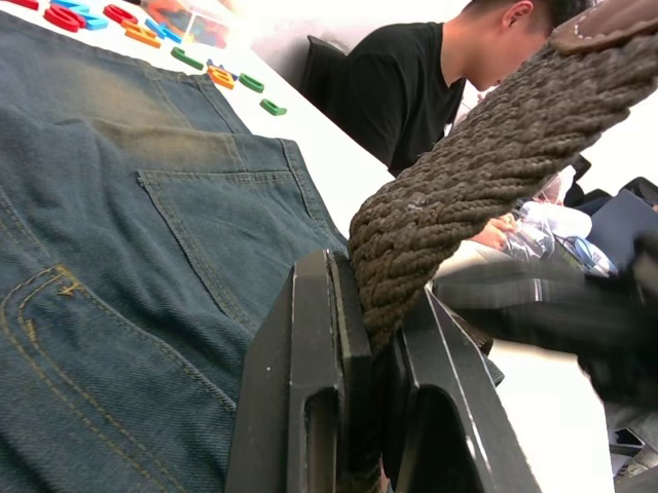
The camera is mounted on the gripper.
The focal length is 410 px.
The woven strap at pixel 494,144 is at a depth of 6.5 cm.
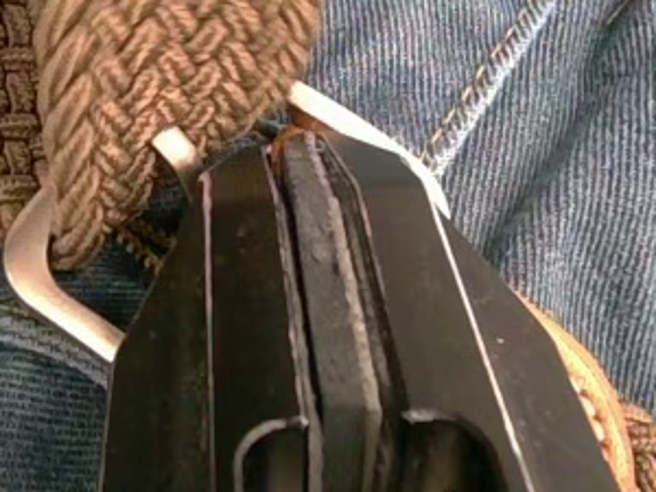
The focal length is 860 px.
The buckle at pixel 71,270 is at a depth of 9.8 cm.
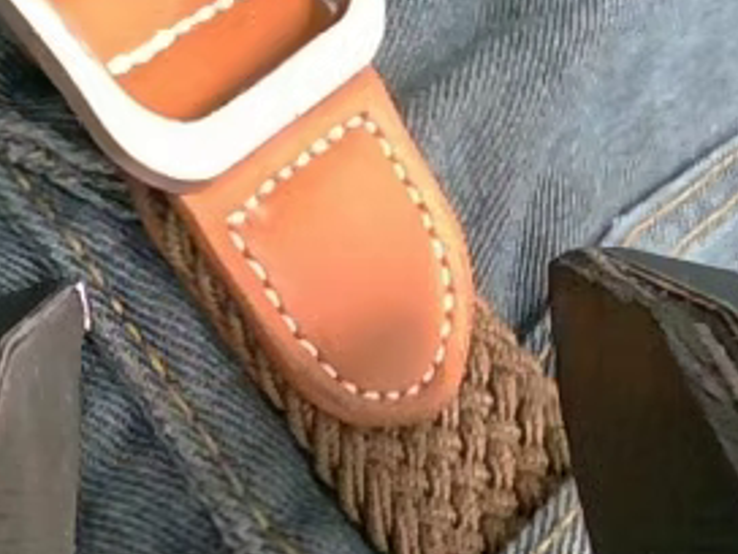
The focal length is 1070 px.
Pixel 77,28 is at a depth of 9.6 cm.
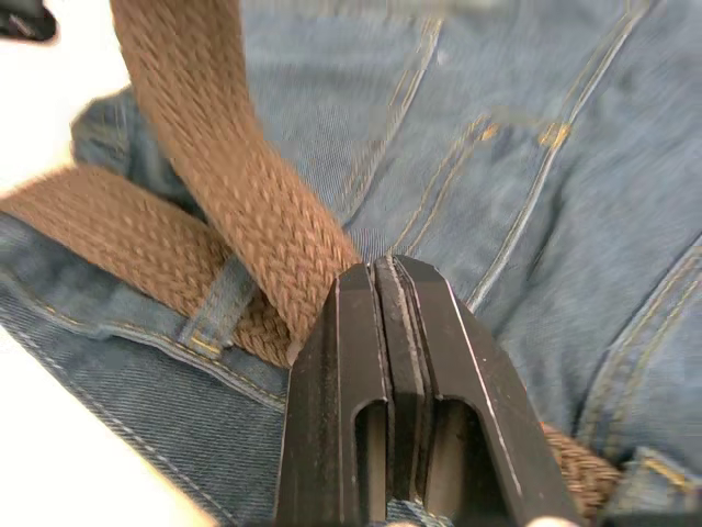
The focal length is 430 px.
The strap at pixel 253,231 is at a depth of 10.7 cm.
